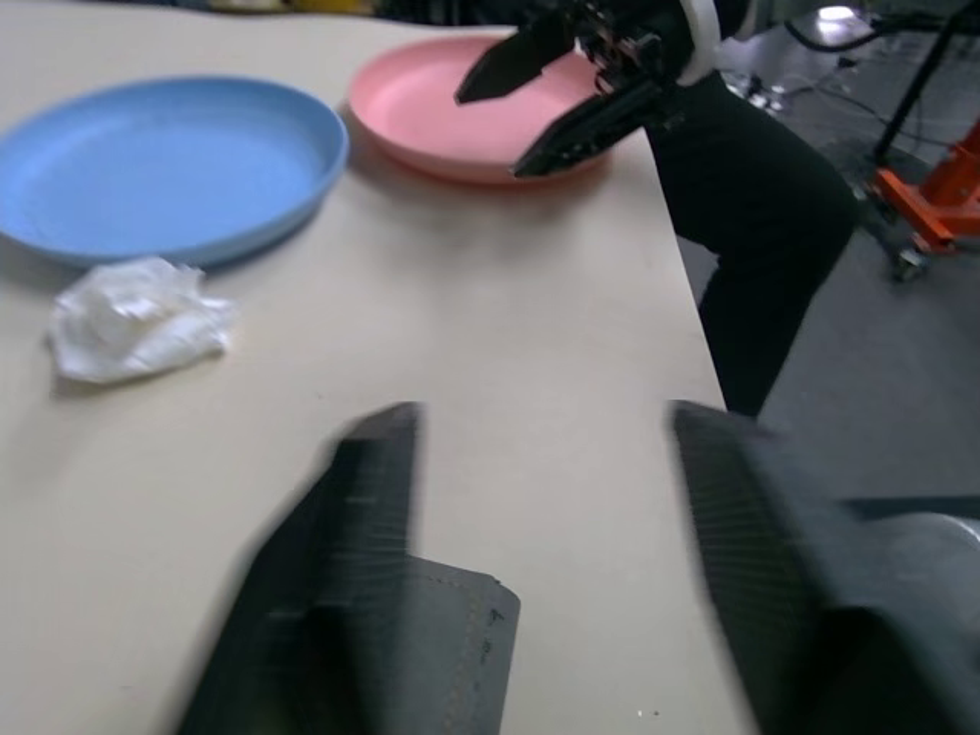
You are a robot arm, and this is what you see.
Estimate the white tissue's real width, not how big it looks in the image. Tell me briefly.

The white tissue measures 0.048 metres across.

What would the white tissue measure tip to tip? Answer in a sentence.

Based on the photo, the length of the white tissue is estimated at 0.078 metres.

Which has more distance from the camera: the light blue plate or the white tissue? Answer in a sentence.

Between the white tissue and the light blue plate, the object deeper in the scene is the light blue plate.

